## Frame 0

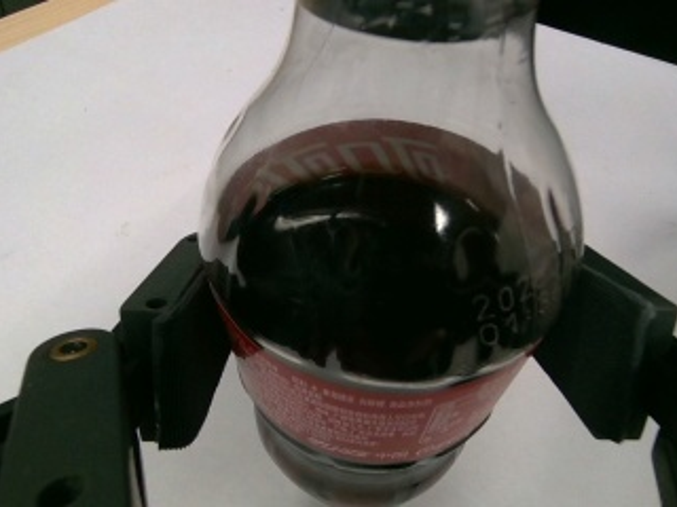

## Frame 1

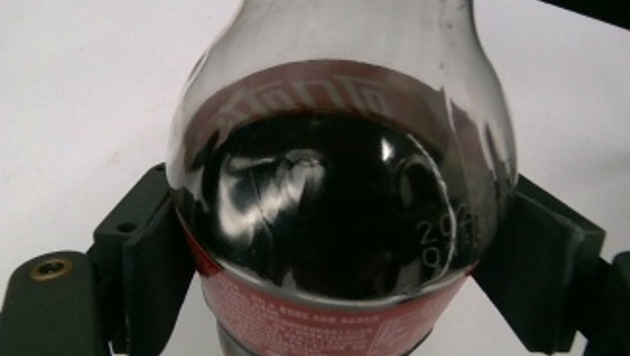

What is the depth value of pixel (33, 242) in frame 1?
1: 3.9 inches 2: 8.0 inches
2
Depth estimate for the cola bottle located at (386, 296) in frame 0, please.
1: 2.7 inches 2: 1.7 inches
1
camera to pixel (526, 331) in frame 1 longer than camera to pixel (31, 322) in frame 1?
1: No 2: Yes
2
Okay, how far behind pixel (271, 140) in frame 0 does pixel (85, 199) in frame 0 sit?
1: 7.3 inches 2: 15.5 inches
1
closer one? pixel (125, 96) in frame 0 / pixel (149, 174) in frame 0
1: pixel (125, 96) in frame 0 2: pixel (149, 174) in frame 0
2
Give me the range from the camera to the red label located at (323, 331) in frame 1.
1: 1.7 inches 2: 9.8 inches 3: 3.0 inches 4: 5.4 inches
3
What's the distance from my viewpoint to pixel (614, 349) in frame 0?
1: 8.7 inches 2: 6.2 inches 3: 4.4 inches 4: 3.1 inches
4
